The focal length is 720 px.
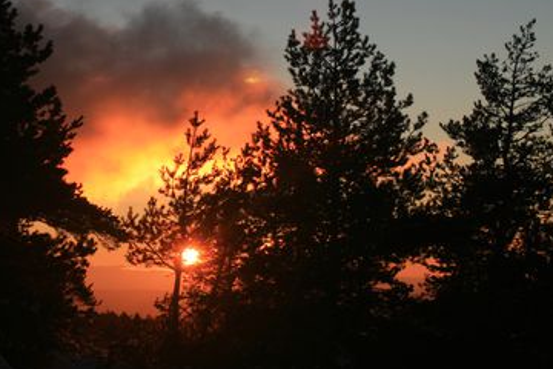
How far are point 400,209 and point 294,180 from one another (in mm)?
4050

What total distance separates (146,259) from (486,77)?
16072 mm

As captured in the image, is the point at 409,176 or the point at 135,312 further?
the point at 135,312

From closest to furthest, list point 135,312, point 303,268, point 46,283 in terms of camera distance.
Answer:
1. point 46,283
2. point 303,268
3. point 135,312

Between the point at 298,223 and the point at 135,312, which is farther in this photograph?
the point at 135,312

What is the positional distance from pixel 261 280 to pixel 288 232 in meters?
2.01

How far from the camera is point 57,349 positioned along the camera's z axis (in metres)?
22.0

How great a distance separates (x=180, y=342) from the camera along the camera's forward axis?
2471 centimetres

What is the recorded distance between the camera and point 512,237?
27.3m

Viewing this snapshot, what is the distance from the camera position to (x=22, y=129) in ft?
74.5

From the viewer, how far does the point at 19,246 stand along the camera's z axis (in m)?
20.9

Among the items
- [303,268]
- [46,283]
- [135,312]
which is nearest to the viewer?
[46,283]

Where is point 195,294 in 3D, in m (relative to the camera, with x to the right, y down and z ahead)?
(-3.01, 4.08, 26.90)

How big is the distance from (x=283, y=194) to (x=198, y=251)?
16.8 ft

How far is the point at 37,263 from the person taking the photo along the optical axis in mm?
20970

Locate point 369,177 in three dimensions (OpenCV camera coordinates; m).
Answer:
(3.42, -0.26, 26.47)

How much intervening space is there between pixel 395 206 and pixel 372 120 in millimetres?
3400

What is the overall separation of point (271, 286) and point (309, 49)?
9288 millimetres

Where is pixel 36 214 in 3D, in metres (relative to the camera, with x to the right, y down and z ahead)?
(-7.62, 0.95, 22.62)

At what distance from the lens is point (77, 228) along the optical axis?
23.5 m

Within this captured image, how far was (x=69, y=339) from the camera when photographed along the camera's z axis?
74.8ft

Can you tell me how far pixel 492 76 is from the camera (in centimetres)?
2973

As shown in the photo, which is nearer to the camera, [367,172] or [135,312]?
[367,172]
